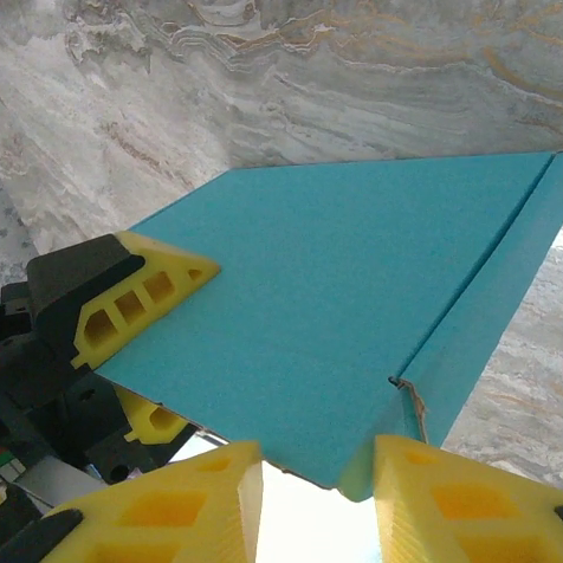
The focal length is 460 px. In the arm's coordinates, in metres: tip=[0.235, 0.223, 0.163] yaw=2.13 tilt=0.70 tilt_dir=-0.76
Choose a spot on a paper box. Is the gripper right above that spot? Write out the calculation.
Paper box: pixel (335, 296)
Where the gripper would land: (318, 458)
Error right in the image ≈ -0.030 m, ignoring height (the point only appears right of the landing spot because of the viewpoint)
Error up in the image ≈ 0.001 m
Image right, in the arm's axes = (cos(yaw), sin(yaw)) = (cos(2.13), sin(2.13)) = (-0.531, 0.848)
Image up, in the arm's axes = (-sin(yaw), cos(yaw)) = (-0.848, -0.531)
Move = error right × image right + error up × image up = -0.030 × (-0.531, 0.848) + 0.001 × (-0.848, -0.531) = (0.015, -0.026) m
Target = tip + move = (0.235, 0.223) + (0.015, -0.026) = (0.250, 0.197) m
Distance to move = √(0.015² + (-0.026)²) = 0.030 m
Lined up (within 0.02 m)? 0.030 ≥ 0.02, so no
